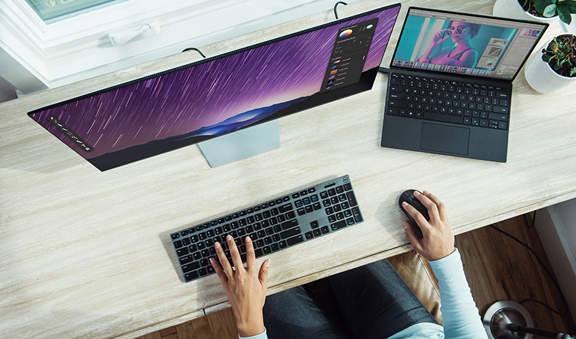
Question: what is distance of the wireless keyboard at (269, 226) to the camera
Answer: The camera is 0.856 m from the wireless keyboard at (269, 226).

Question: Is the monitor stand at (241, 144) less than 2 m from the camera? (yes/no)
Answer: yes

